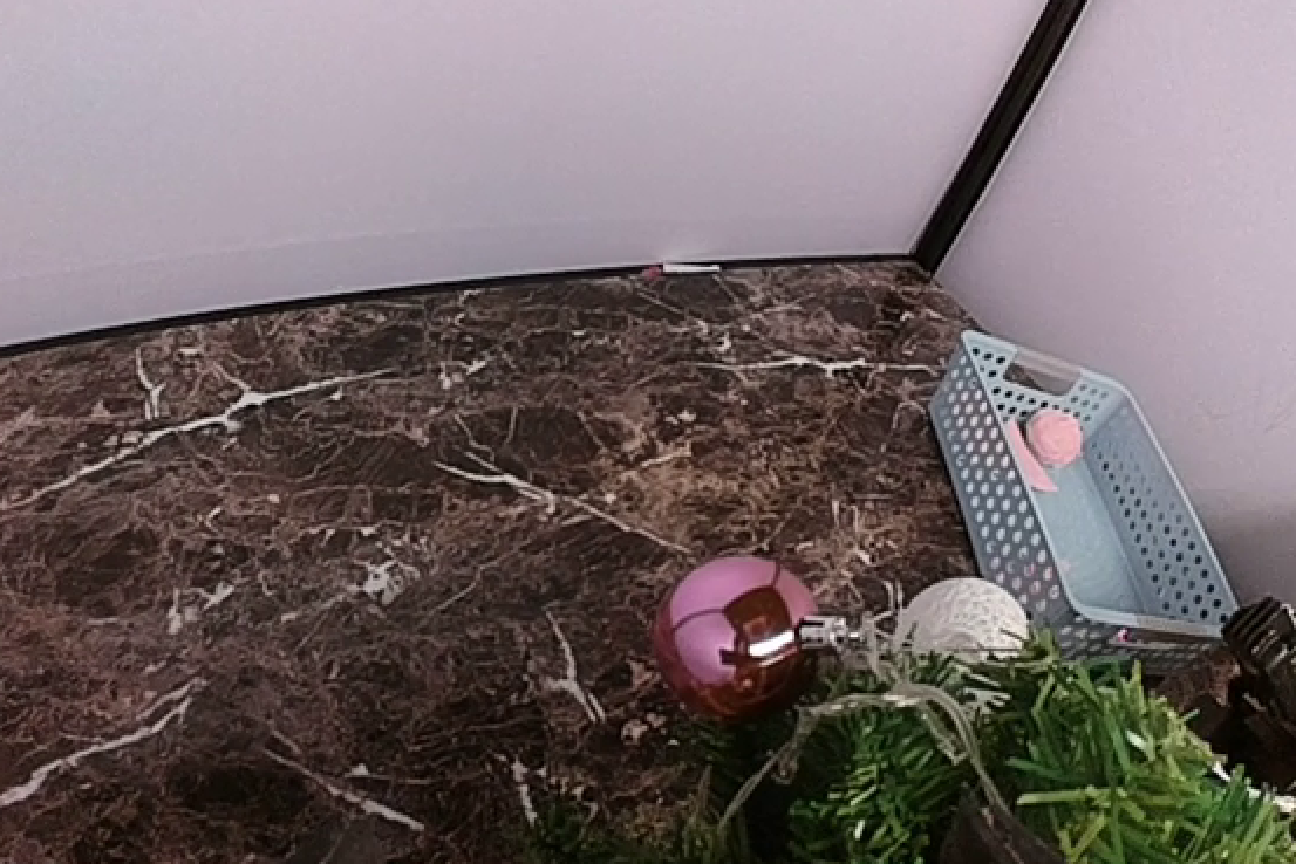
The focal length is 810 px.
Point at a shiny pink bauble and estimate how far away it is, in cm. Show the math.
Pixel: (732, 659)
Edges: (733, 558), (733, 720)
Size in pixels = 720 - 558 = 162 px
True size ≈ 4.4 cm
Distance = focal length · true size / size in pixels = 810 · 4.4 / 162 = 22.0 cm
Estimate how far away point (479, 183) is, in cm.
59.8
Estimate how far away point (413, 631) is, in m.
0.410
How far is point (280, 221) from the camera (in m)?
0.528
